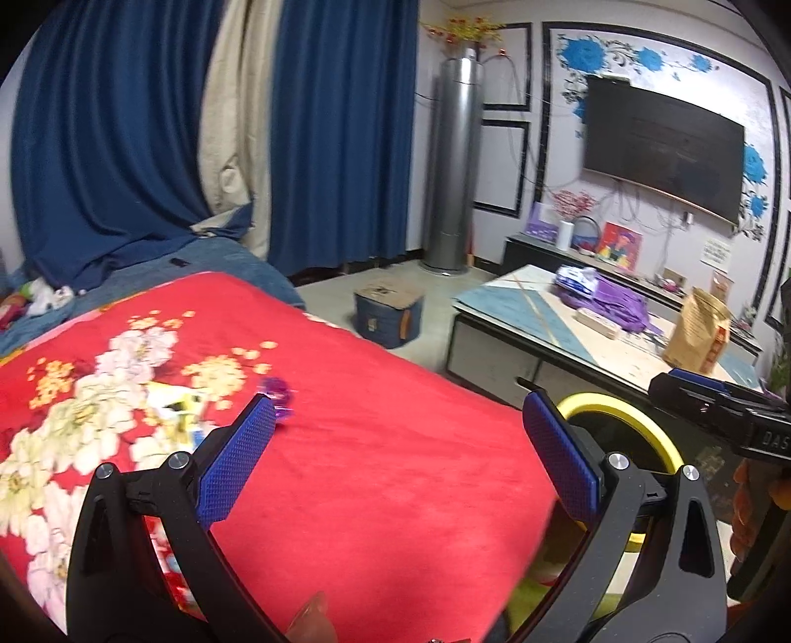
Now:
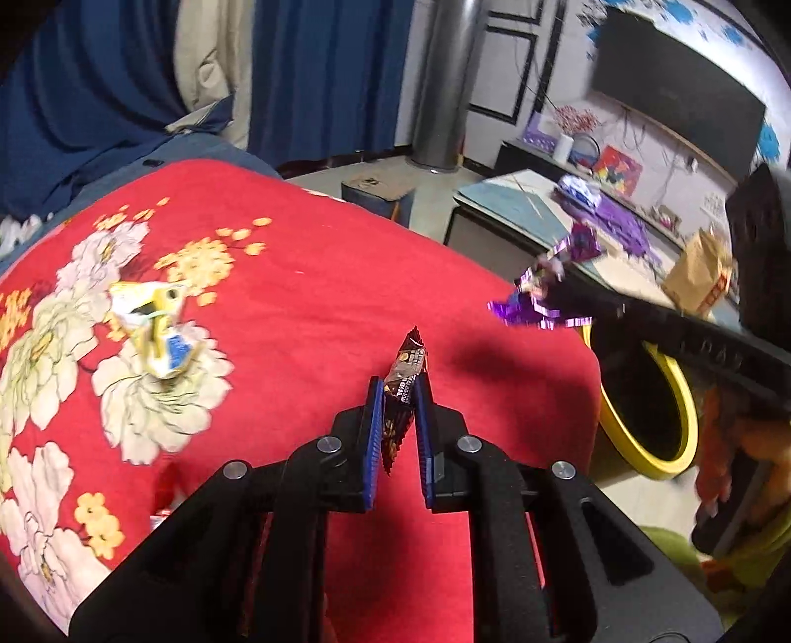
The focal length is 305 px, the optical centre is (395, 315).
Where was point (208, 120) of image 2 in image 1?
[230, 225]
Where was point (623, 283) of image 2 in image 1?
[621, 363]
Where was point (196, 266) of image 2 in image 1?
[215, 378]
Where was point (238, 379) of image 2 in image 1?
hidden
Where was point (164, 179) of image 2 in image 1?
[188, 290]
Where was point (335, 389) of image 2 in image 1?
[312, 479]
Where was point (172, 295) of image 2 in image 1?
[196, 399]
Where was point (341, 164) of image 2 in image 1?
[357, 271]
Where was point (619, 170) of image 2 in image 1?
[620, 245]
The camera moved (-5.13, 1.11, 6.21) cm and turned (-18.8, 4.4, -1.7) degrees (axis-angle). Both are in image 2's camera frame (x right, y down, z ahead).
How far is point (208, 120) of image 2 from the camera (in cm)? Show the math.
Match in image 1: (230, 225)
Lens distortion: too large to triangulate
Depth ≈ 95.6 cm
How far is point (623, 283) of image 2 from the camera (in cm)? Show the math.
Match in image 1: (621, 363)
Lens distortion: too large to triangulate
Depth ≈ 63.0 cm
